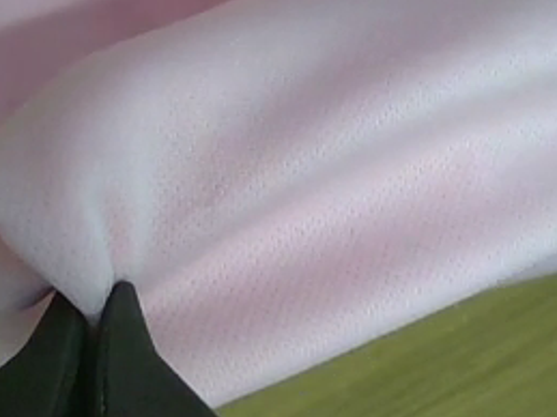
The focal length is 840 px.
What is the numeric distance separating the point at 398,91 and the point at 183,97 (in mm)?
48

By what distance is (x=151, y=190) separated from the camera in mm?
151

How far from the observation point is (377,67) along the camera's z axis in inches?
7.19

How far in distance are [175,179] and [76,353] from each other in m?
0.05

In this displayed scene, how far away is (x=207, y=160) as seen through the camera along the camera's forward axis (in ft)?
0.52

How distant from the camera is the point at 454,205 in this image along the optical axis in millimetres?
197

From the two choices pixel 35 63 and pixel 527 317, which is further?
pixel 527 317

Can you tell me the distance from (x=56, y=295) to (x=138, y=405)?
0.05 metres

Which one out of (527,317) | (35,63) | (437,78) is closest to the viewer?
(437,78)

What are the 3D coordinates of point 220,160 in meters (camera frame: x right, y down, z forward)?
(-0.011, -0.009, 0.161)

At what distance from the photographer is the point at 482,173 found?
200 millimetres

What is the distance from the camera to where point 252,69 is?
0.17 meters

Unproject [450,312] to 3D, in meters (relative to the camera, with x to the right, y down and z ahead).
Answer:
(0.065, 0.041, 0.345)

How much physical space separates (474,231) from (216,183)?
2.75 inches

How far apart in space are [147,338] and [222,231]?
0.05 meters

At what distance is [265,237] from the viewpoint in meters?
0.17

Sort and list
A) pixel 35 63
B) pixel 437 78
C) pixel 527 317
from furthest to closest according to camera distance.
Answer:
pixel 527 317 → pixel 35 63 → pixel 437 78

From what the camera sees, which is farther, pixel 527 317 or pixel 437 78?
pixel 527 317

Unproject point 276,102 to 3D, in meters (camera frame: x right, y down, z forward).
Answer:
(-0.001, -0.021, 0.171)

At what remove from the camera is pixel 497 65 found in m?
0.20

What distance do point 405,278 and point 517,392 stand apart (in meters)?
0.22

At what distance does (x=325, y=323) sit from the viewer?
0.18 m
